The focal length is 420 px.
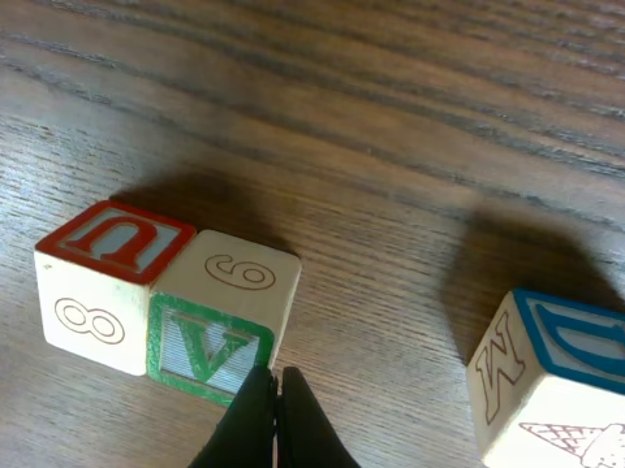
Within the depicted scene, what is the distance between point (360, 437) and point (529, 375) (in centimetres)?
7.4

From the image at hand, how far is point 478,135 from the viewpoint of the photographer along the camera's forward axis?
0.093m

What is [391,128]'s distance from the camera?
0.313 feet

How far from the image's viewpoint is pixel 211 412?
0.500ft

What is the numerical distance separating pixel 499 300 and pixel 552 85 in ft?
0.170

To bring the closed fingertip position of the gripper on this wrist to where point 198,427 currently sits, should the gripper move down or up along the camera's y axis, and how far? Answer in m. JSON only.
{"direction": "down", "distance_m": 0.039}

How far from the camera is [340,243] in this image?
0.111 metres

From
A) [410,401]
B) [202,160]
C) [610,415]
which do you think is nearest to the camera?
[610,415]

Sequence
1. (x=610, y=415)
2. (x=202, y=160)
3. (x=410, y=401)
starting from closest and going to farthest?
1. (x=610, y=415)
2. (x=202, y=160)
3. (x=410, y=401)

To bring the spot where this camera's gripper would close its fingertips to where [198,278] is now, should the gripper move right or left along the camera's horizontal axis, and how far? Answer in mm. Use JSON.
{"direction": "left", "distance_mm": 17}

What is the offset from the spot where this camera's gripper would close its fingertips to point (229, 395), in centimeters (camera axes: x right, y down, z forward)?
(-1.0, 0.4, 0.3)

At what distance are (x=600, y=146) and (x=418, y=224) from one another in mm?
39

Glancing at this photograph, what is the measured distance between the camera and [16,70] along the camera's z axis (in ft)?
0.339

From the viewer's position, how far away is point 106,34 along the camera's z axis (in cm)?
9.5

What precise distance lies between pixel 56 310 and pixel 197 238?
38mm

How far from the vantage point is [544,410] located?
85mm

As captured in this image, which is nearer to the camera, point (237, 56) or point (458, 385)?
point (237, 56)

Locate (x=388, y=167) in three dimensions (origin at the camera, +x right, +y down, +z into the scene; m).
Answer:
(0.017, -0.015, 0.099)

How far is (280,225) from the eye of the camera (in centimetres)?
11.1

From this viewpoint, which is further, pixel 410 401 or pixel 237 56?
pixel 410 401

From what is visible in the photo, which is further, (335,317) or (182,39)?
(335,317)

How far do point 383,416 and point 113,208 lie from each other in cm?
10.4

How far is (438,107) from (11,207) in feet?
0.417

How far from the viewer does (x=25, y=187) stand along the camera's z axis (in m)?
0.120

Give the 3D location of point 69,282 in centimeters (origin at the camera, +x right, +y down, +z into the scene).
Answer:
(-5.5, 1.1, 9.1)

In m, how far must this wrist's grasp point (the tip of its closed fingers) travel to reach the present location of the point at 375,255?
0.042

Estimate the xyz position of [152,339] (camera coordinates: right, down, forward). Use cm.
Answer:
(-3.7, 2.5, 9.5)
